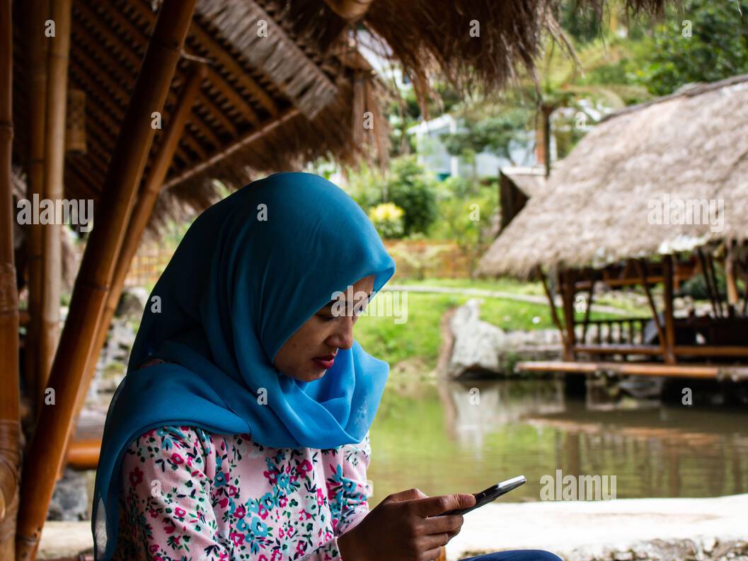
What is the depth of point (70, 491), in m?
5.32
